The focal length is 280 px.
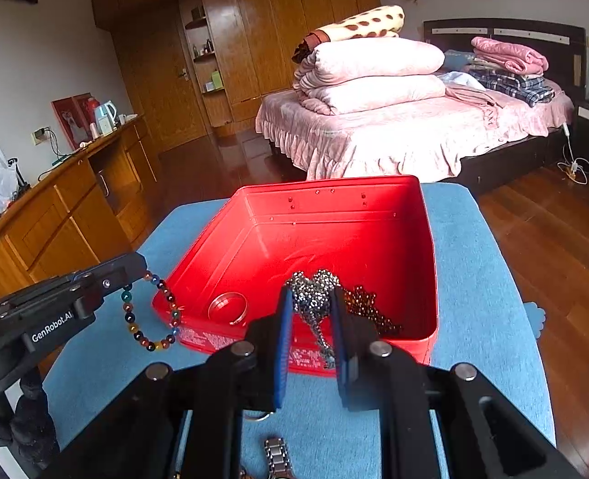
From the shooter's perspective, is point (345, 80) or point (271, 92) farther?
point (271, 92)

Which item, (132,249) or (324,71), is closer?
(324,71)

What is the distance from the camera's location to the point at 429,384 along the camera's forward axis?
6.3 cm

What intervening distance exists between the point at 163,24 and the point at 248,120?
1.931 meters

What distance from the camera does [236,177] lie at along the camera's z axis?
7.248ft

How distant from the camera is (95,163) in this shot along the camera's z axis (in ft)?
4.623

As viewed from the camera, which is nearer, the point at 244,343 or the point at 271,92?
the point at 244,343

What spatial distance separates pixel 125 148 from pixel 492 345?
2.177 m

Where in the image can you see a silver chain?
[313,294]

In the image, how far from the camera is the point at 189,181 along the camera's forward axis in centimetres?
238.7

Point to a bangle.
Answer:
(228, 308)

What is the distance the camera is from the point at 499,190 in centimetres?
119.3

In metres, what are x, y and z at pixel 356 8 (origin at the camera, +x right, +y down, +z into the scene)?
(0.776, -3.038, 2.702)

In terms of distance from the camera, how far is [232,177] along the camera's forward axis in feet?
7.379

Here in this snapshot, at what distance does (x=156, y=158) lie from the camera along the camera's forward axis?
2344 mm

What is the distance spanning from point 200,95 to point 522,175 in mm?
3605

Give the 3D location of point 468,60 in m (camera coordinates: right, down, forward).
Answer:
(1.445, -1.505, 1.662)

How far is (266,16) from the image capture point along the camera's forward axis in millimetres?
2567

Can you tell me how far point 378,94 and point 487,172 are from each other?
65.8 centimetres
